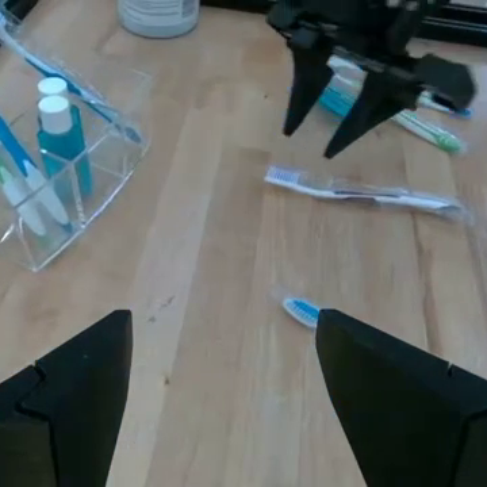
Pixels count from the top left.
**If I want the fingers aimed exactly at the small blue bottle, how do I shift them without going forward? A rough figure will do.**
left by 11 cm, then up by 2 cm

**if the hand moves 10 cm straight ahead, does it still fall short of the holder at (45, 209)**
yes

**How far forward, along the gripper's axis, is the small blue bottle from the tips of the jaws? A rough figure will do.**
about 26 cm

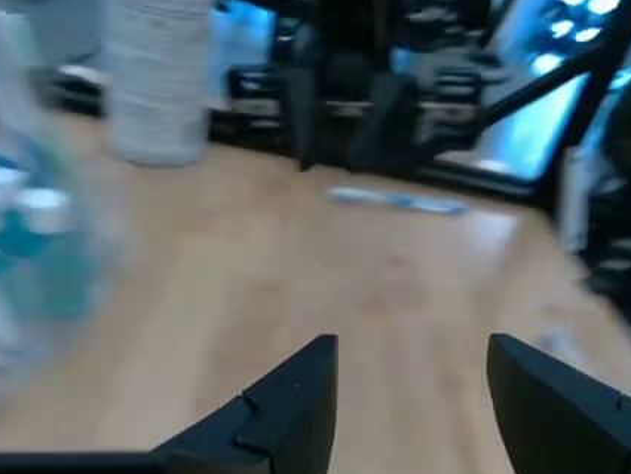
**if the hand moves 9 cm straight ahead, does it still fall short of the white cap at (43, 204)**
yes

